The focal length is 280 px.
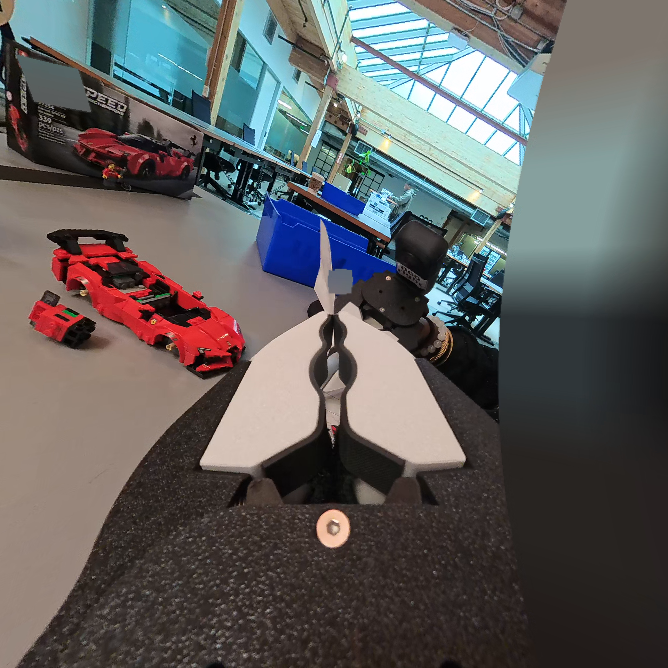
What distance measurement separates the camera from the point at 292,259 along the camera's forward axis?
48.8 cm

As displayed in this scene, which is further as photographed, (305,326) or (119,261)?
(119,261)

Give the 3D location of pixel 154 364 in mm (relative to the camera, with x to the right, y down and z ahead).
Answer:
(-141, 24, 220)

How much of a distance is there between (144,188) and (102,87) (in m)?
0.153

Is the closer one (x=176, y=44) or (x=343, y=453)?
(x=343, y=453)

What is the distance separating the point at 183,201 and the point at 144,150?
0.114 m

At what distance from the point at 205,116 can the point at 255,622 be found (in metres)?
4.461

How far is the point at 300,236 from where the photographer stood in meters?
0.462

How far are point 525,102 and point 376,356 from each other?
4.497 metres

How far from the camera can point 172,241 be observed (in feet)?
1.390

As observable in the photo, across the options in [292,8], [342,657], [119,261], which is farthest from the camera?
[292,8]

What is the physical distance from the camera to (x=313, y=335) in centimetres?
10.8

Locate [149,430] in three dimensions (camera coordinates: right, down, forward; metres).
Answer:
(-0.116, 0.060, 0.176)

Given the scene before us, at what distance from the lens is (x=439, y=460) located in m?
0.065

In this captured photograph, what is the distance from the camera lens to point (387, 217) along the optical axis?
8.546 ft

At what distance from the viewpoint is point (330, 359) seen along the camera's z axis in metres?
0.269

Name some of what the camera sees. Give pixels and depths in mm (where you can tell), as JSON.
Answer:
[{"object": "partly built red car", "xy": [144, 300]}, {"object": "blue bin", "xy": [303, 249], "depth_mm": 479}]

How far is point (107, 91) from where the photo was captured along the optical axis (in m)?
0.444
